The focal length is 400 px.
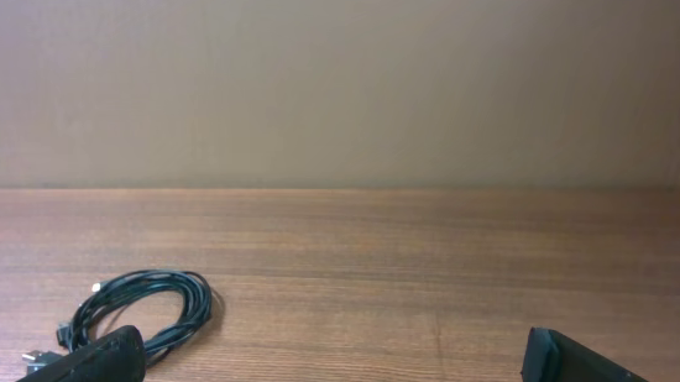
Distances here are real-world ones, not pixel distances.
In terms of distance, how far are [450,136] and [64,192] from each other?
0.621m

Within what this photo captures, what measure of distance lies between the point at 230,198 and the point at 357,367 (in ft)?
1.217

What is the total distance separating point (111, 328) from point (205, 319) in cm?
8.8

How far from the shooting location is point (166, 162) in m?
0.651

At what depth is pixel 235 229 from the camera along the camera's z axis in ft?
1.718

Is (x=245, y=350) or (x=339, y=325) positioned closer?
(x=245, y=350)

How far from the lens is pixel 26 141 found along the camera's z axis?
649 millimetres

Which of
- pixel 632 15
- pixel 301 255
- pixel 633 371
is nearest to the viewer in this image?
pixel 633 371

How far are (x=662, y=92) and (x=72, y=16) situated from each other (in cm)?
84.2

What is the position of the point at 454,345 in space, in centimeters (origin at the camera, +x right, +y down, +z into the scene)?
(9.7, 13.0, 33.4)

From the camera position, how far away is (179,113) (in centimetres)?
61.6

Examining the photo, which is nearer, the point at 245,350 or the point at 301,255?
the point at 245,350

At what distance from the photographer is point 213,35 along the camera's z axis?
0.570 m

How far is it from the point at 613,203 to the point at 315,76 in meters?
0.464

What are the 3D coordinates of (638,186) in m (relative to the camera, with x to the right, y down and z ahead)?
(0.467, -0.008, 0.620)

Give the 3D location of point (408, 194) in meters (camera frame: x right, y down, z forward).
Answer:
(0.104, 0.006, 0.608)

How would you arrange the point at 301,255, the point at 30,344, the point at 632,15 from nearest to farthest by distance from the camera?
the point at 30,344 → the point at 301,255 → the point at 632,15

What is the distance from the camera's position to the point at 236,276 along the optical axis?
0.432m

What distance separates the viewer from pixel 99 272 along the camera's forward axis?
44.3 centimetres

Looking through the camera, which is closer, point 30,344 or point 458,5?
point 30,344

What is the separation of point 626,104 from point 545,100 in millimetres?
115

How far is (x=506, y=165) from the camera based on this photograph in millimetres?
621

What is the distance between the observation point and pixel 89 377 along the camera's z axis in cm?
7.4
